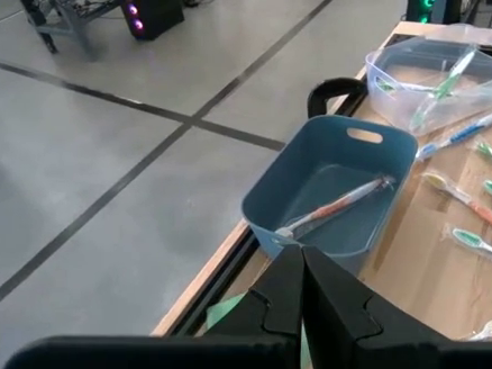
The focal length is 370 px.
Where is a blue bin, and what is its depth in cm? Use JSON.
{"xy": [334, 191], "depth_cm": 48.4}
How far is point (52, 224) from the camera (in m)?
1.76
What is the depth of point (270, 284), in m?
0.08
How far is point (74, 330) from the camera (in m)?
1.35
